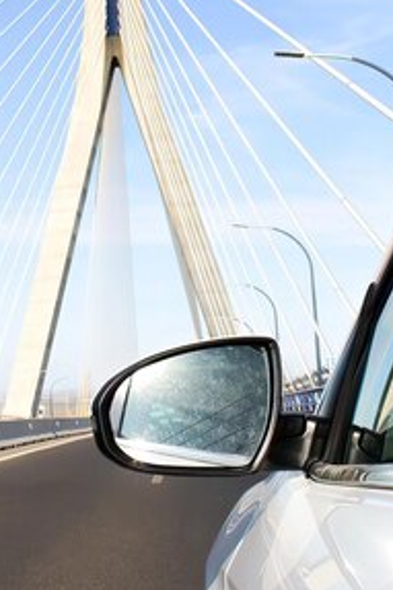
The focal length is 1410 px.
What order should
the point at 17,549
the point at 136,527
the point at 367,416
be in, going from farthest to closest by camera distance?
1. the point at 136,527
2. the point at 17,549
3. the point at 367,416

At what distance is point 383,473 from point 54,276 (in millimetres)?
38397

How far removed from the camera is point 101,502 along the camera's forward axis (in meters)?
15.3

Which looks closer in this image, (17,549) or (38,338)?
(17,549)

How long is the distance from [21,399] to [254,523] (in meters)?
40.1

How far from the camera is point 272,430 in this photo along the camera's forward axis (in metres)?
2.84

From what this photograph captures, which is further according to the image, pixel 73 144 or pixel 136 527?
pixel 73 144

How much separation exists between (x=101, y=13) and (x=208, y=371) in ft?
119

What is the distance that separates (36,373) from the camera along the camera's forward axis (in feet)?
135

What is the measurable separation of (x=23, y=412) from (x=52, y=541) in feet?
105

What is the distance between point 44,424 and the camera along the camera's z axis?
4318 cm

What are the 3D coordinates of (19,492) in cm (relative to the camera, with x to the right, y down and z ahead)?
(-209, 233, 1677)

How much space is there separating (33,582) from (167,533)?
3.26m

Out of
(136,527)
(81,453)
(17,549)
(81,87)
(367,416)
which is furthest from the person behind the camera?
(81,87)

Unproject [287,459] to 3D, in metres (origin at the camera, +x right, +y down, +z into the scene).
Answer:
(0.18, 0.33, 2.91)

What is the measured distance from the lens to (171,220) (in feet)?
126

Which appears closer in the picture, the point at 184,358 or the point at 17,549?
the point at 184,358

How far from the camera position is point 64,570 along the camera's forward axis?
366 inches

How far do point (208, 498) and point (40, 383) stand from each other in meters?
27.5

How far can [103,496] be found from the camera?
53.2 ft

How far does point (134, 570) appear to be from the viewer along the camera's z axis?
30.6 ft

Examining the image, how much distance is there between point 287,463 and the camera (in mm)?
2911

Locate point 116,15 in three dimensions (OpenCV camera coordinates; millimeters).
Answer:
(-2263, -7923, 39490)
